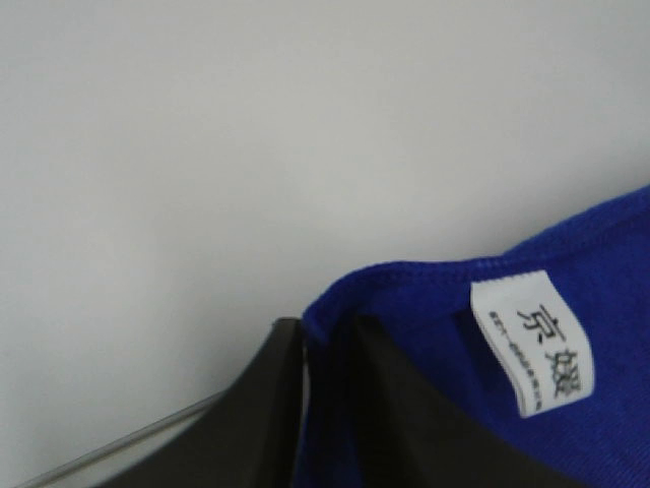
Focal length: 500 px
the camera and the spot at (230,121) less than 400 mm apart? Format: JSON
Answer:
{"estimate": true}
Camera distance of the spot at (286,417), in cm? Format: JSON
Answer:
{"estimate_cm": 9}
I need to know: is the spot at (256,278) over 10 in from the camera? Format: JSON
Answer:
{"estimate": false}
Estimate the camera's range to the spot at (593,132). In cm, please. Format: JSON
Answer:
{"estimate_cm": 27}
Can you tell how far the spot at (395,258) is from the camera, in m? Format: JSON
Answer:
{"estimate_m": 0.22}
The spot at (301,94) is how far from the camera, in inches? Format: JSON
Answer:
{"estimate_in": 11}
